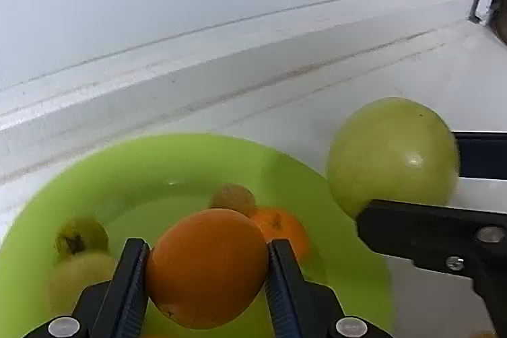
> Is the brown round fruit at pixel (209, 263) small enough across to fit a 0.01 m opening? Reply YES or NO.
NO
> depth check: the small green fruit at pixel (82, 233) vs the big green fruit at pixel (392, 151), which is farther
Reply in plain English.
The small green fruit.
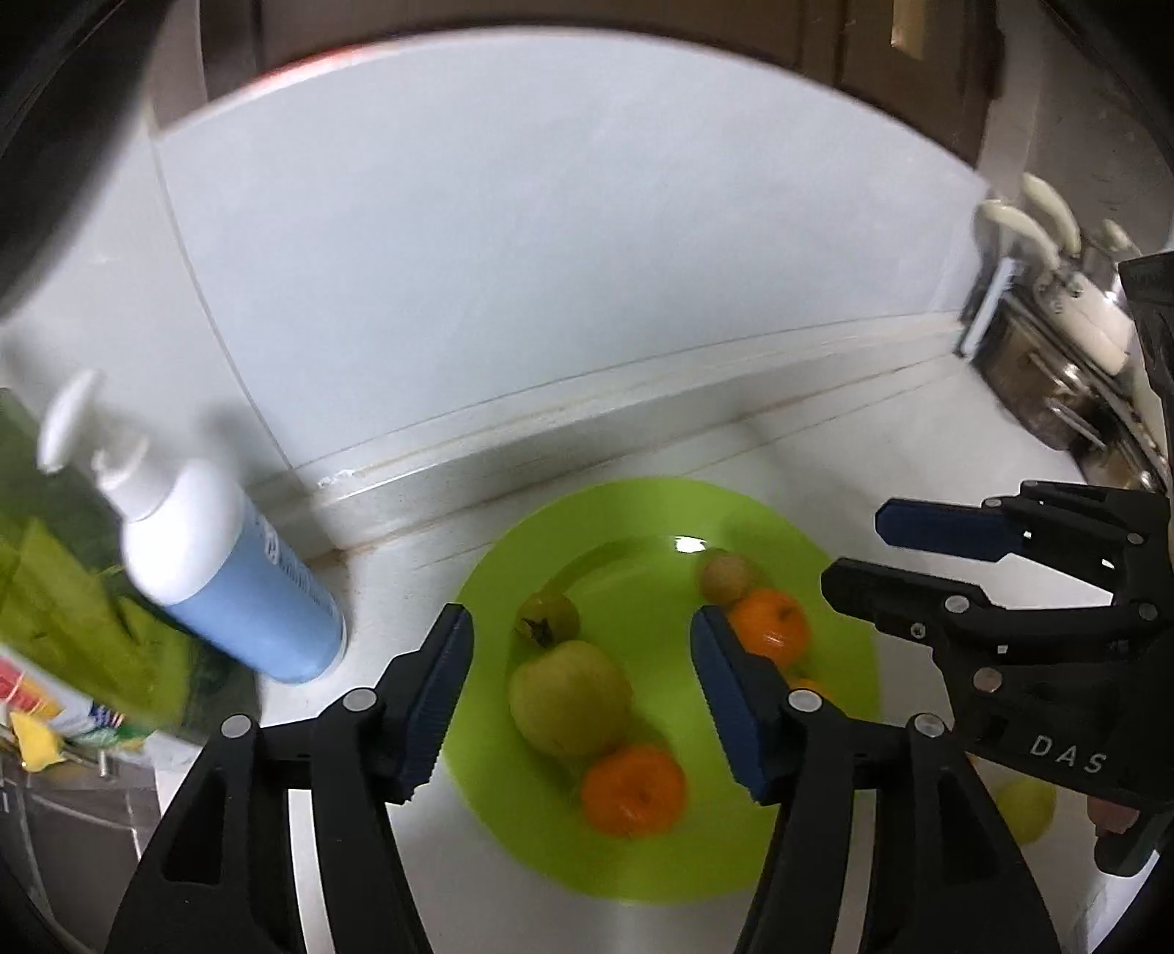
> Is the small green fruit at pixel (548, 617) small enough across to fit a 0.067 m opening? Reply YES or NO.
YES
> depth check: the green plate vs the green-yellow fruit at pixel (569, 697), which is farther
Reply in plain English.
The green plate.
